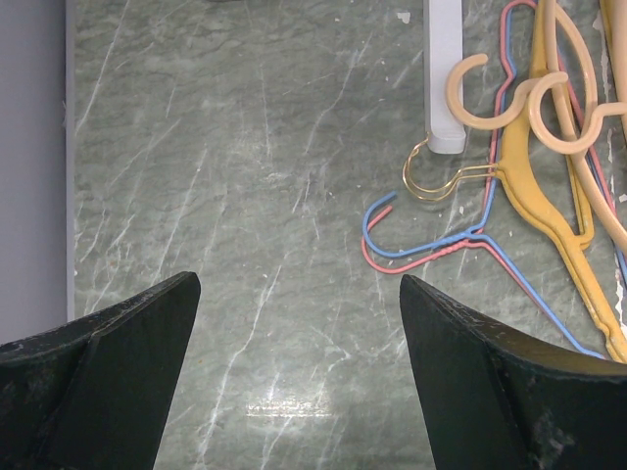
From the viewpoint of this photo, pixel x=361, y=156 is 36 cm away.
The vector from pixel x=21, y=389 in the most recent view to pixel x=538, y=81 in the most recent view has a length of 36 cm.
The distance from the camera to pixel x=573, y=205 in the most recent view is 34 cm.
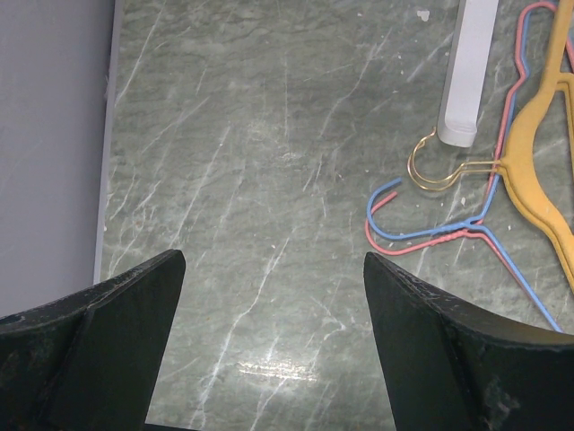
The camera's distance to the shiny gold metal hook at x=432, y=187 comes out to 34 cm.
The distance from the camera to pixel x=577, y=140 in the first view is 30 cm.
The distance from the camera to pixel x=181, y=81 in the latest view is 37 cm.
